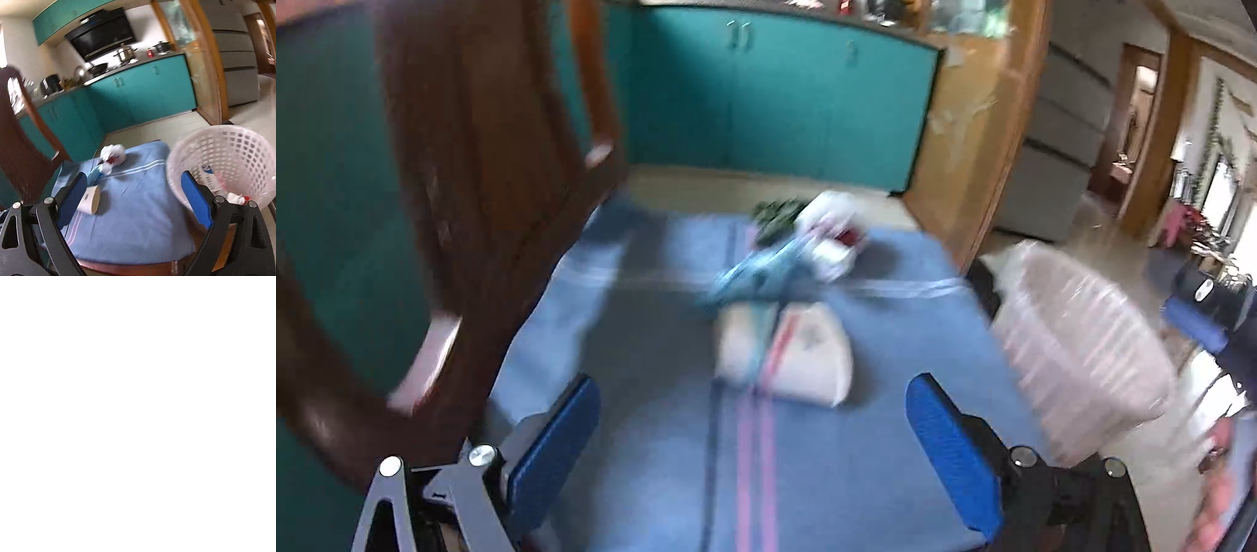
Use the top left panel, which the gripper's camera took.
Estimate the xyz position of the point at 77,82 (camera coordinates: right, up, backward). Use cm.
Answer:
(-86.2, 79.4, -160.4)

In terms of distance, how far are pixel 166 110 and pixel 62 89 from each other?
1.307 metres

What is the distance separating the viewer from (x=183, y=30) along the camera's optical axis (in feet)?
3.200

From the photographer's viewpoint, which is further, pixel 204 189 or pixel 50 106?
pixel 50 106

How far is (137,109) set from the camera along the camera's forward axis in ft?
5.260

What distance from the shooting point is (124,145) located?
1.440 m

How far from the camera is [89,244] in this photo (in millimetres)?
199

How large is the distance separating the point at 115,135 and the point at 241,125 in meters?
1.523

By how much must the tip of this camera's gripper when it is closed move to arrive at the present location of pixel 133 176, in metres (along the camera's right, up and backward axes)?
(-0.010, -0.071, -0.225)

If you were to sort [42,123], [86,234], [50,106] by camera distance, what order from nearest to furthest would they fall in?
[86,234] < [42,123] < [50,106]

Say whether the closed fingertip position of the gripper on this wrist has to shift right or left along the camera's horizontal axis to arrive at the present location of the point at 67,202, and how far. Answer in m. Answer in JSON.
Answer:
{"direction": "left", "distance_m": 0.046}

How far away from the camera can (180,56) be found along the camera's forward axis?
4.081ft

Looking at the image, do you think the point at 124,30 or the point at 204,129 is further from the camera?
the point at 124,30

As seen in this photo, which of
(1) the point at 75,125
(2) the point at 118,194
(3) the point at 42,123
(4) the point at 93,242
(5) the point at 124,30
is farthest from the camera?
(5) the point at 124,30

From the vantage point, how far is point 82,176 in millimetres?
100

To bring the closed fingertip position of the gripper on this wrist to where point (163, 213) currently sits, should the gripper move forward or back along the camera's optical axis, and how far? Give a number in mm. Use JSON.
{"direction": "forward", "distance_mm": 97}

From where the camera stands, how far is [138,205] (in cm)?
26.6

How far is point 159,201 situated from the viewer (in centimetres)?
25.6

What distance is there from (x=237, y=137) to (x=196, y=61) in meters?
1.066

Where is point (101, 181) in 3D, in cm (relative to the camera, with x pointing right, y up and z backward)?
(-11.3, -13.6, -38.0)

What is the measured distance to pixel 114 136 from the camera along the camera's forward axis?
1.701 m

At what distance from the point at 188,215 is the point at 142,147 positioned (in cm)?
27.3

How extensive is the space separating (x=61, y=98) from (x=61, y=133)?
1.114 feet

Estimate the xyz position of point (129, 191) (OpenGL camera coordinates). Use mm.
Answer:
(-23, -136, -314)

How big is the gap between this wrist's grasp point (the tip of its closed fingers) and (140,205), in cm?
17.7

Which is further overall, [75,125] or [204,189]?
[75,125]

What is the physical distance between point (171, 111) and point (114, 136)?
80.3cm
